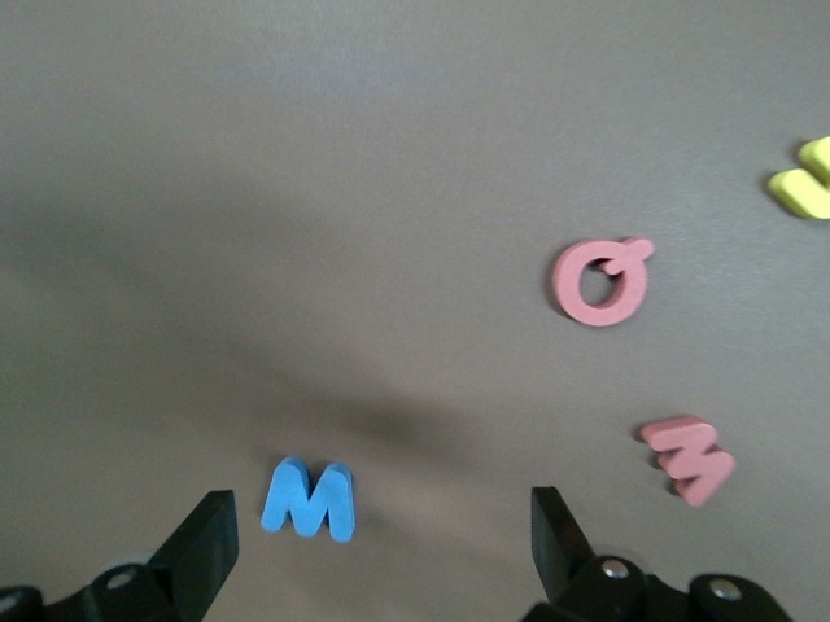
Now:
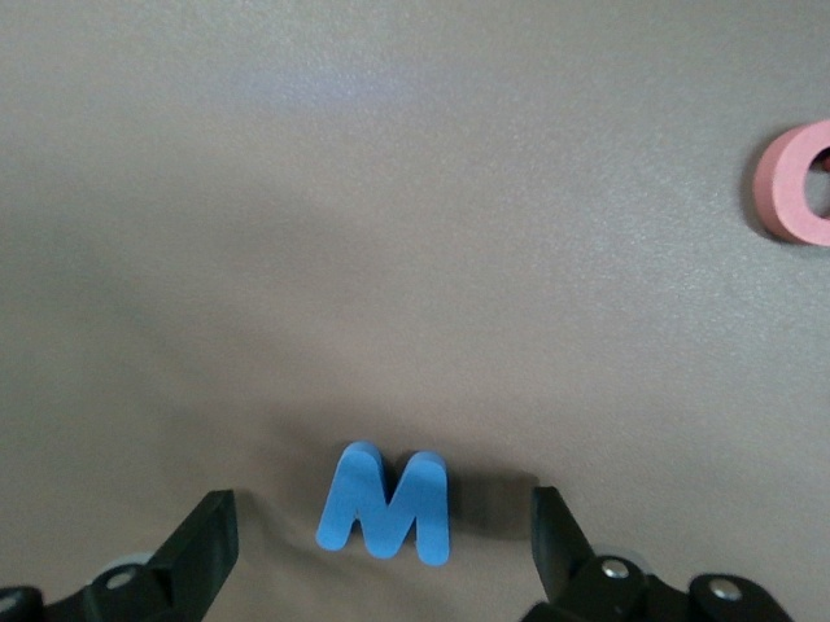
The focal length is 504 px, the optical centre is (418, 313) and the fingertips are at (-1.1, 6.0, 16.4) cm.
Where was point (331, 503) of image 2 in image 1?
[270, 499]
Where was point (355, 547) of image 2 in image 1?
[287, 529]
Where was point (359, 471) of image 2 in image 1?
[289, 478]
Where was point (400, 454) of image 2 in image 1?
[319, 464]
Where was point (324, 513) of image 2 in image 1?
[266, 506]
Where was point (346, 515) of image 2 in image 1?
[281, 507]
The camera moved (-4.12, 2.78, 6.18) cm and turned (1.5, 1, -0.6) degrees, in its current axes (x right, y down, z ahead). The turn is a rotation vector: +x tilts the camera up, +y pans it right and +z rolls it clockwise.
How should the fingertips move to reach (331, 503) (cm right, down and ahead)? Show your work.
In image 1: (270, 499)
Lens distortion: small
Without the rotation = (270, 499) rotated by (-1.5, -1, 0.6) degrees = (257, 514)
Shift in x = 257 − 331 = -74 px
Pixels from centre = 257 − 418 = -161 px
Depth = (focal length × move right − pixels from centre × move ahead) / shift = (504 × (-4.12) − (-161) × 6.18) / (-74) = (-2076.48 − (-994.98)) / (-74) = -1081.5 / (-74) = 14.6 cm
Right of the camera = (x − centre x) × depth / focal length = (331 − 418) × 14.6 / 504 = -2.5 cm
Down from the camera = (y − centre y) × depth / focal length = (503 − 313) × 14.6 / 504 = 5.5 cm
Offset = (right, down, depth) − fingertips = (-2.5, 5.5, 14.6) − (-1.1, 6.0, 16.4) = (-1.4, -0.5, -1.8) cm
Would closing now pinch that exact spot? yes
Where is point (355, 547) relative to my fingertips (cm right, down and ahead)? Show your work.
In image 1: (287, 529)
Lens distortion: small
Without the rotation = (287, 529) rotated by (-1.5, -1, 0.6) degrees = (274, 544)
Shift in x = 274 − 355 = -81 px
Pixels from centre = 274 − 418 = -144 px
Depth = (focal length × move right − pixels from centre × move ahead) / shift = (504 × (-4.12) − (-144) × 6.18) / (-81) = (-2076.48 − (-889.92)) / (-81) = -1186.56 / (-81) = 14.6 cm
Right of the camera = (x − centre x) × depth / focal length = (355 − 418) × 14.6 / 504 = -1.8 cm
Down from the camera = (y − centre y) × depth / focal length = (547 − 313) × 14.6 / 504 = 6.8 cm
Offset = (right, down, depth) − fingertips = (-1.8, 6.8, 14.6) − (-1.1, 6.0, 16.4) = (-0.7, 0.8, -1.8) cm
Would closing now pinch that exact spot? yes
